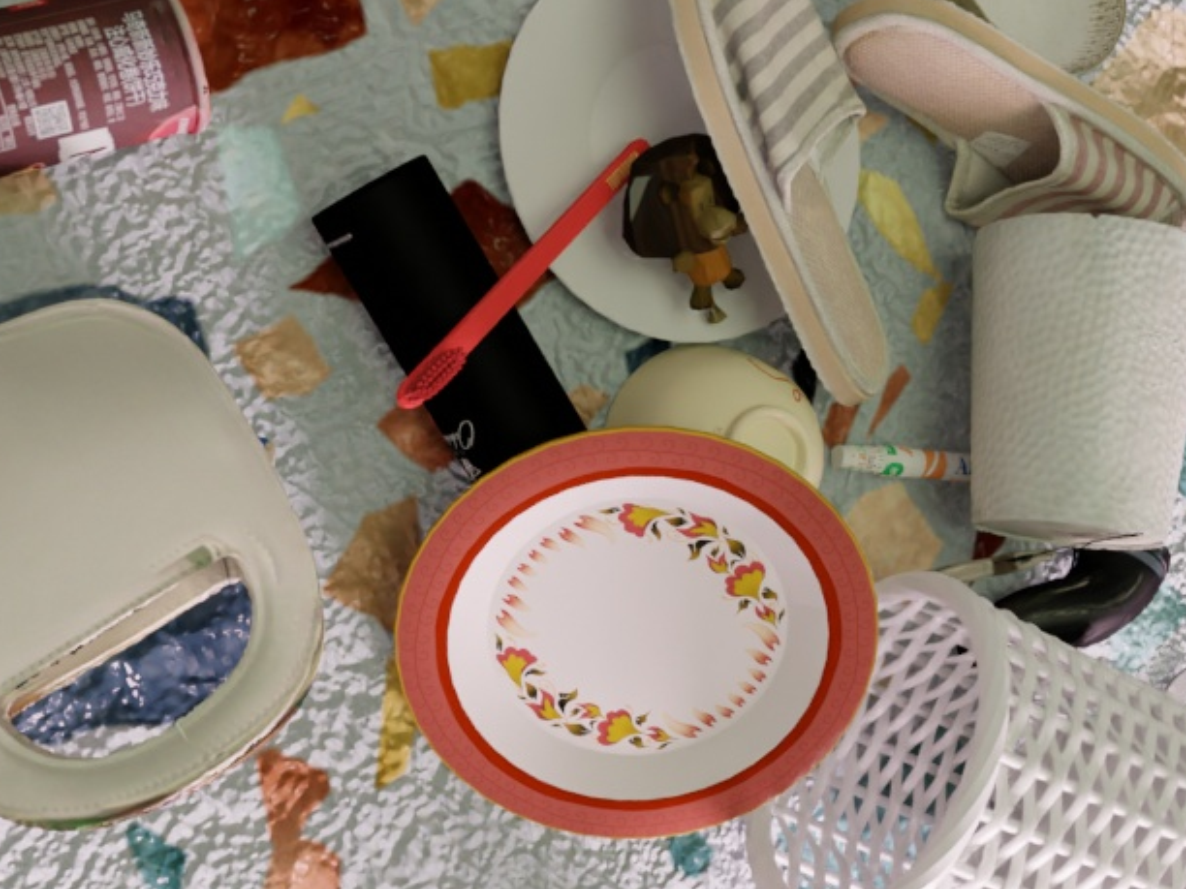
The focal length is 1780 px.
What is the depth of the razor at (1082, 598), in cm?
102.4
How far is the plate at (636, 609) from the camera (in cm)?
85.3
